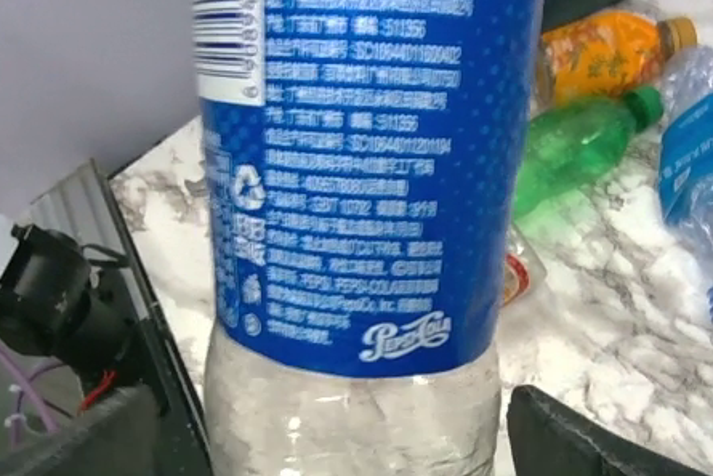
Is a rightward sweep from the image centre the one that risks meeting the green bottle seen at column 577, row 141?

yes

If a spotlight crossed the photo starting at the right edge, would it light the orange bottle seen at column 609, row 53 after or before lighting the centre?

before

